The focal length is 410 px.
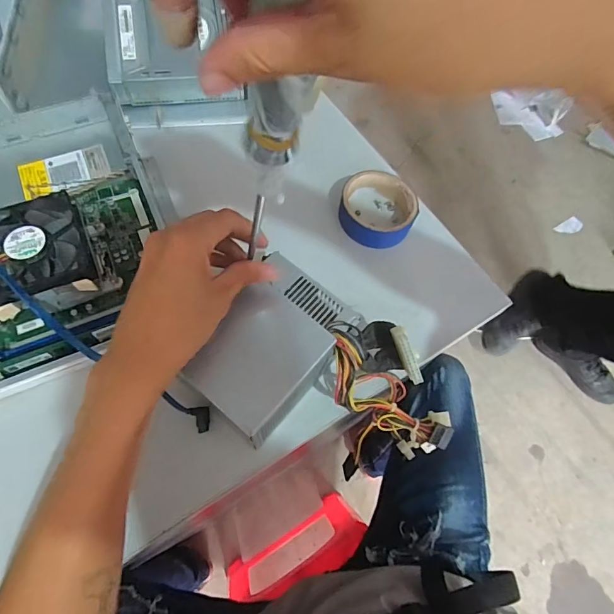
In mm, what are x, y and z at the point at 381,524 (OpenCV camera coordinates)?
(104, 306, 580)

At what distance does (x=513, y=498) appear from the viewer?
110.2 centimetres

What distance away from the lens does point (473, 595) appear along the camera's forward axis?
1.521 ft

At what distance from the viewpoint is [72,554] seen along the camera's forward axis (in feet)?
0.81

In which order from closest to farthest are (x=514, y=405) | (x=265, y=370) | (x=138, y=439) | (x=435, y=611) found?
(x=138, y=439) < (x=265, y=370) < (x=435, y=611) < (x=514, y=405)

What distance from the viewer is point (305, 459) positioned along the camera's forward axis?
1.08 m

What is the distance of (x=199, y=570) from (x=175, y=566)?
0.11 metres

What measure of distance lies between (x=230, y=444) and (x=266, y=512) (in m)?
0.77

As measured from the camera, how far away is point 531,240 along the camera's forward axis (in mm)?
1532

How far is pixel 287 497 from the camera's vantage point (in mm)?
1055

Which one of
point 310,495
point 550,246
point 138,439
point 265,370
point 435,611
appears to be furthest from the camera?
point 550,246

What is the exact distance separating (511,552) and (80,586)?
1.13 metres

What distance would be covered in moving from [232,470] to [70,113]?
1.595ft

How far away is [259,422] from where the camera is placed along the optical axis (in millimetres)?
310

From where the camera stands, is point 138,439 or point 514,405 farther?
point 514,405

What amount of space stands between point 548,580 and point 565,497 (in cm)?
20.7

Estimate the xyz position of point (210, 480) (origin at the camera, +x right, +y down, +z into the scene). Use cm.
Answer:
(-8.6, 15.5, 36.8)

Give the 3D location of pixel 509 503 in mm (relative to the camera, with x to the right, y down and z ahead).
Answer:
(536, 523, 1094)

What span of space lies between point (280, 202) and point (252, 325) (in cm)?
20.9

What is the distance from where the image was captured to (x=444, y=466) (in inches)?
22.67

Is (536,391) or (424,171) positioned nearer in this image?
(536,391)

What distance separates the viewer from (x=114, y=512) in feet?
0.87

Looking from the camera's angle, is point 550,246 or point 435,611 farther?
point 550,246
